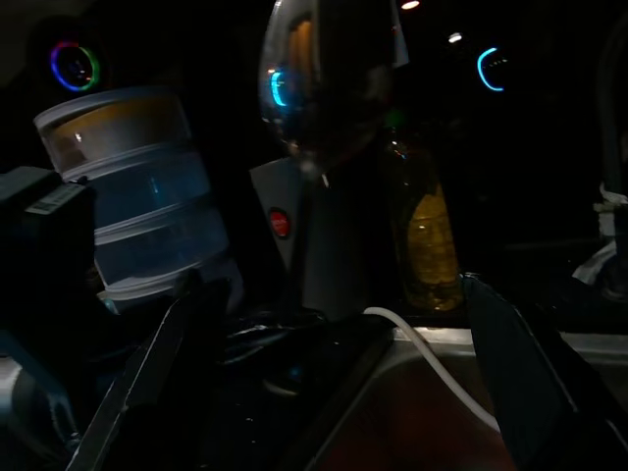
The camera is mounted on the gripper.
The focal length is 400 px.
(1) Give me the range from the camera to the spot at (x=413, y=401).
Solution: 46.1 centimeters.
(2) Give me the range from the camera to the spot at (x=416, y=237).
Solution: 51.3 centimeters.
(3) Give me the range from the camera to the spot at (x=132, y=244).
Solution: 62.4 centimeters.
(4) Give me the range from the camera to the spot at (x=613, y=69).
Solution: 35.3 centimeters.
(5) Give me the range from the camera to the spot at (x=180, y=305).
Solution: 8.5 centimeters.
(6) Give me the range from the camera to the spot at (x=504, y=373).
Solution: 8.3 centimeters.
